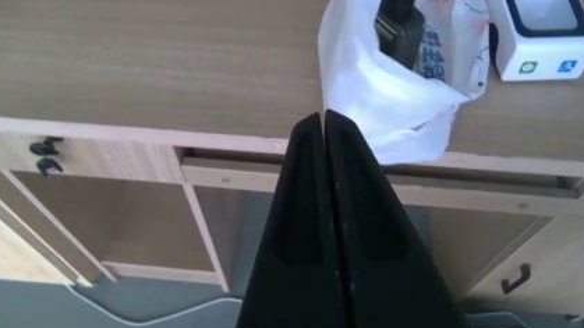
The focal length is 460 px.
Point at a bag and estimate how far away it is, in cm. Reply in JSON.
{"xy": [411, 119], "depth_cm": 42.8}
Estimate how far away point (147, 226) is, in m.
1.090
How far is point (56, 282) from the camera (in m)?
1.038
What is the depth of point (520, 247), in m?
0.710
